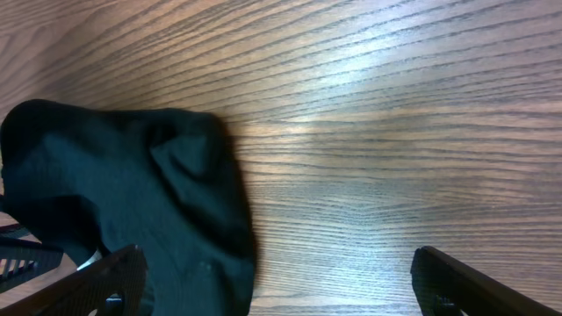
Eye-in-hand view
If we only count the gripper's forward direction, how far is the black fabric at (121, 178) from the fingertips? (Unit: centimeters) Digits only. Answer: 14.7
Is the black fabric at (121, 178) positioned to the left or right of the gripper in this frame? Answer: left
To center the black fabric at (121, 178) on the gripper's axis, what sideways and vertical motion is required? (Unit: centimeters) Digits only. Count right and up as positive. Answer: -14.0, -5.1
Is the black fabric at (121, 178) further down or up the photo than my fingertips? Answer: up
